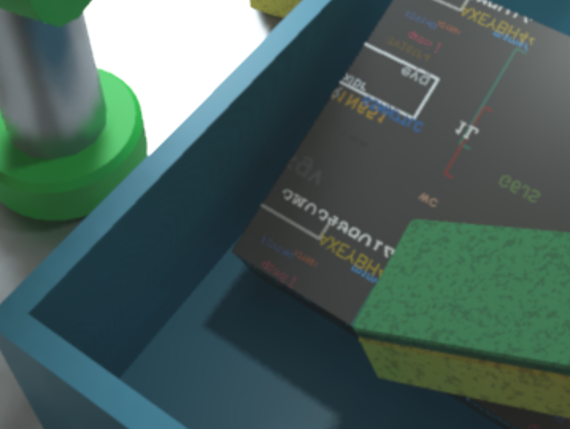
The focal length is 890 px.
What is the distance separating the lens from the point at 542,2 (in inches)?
24.51

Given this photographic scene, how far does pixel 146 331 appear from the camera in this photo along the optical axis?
467 millimetres

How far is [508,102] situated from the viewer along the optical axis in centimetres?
44.1

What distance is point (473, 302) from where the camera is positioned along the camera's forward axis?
1.172 ft

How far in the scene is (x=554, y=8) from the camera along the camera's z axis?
61.9cm

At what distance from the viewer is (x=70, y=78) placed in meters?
0.462
